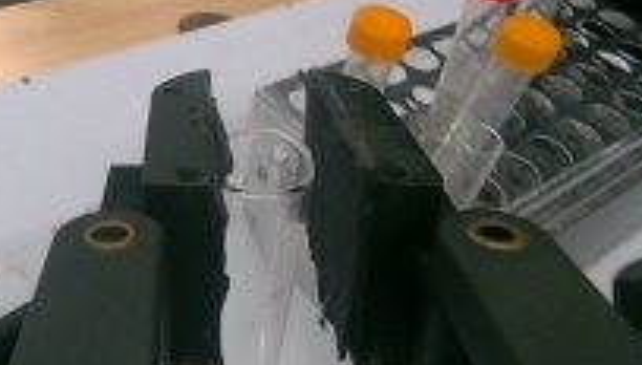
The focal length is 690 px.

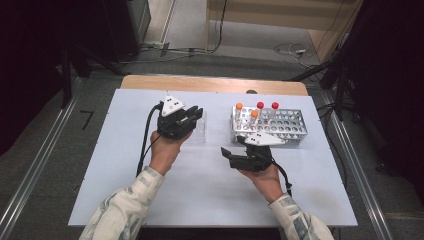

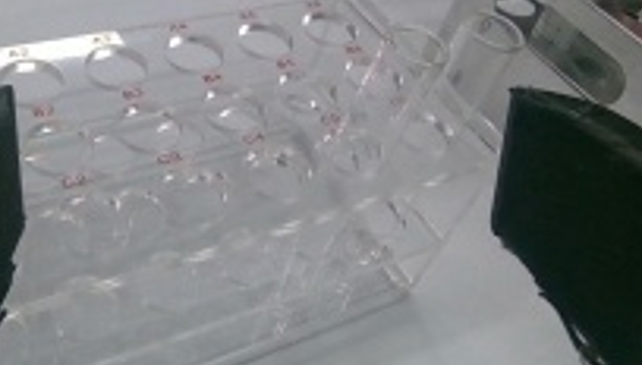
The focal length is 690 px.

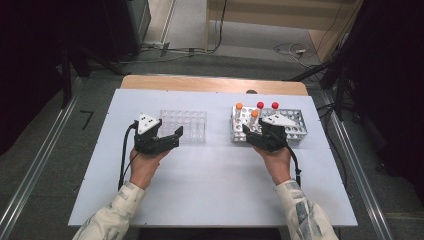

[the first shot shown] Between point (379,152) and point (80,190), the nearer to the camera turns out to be point (379,152).
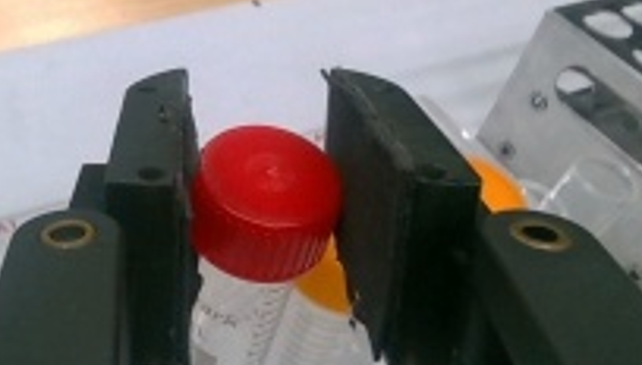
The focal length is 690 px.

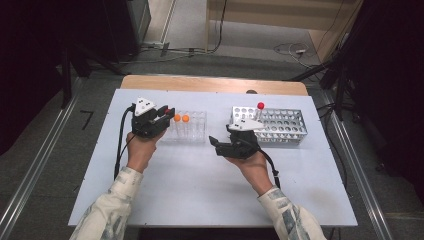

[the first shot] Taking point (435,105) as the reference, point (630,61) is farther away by 7 centimeters.
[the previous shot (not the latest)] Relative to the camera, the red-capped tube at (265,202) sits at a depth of 10 centimeters.
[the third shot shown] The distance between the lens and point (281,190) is 17 centimeters.
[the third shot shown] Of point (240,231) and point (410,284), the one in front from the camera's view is point (240,231).
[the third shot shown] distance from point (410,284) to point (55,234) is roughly 14 centimeters
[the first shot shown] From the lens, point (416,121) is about 30 centimeters away.
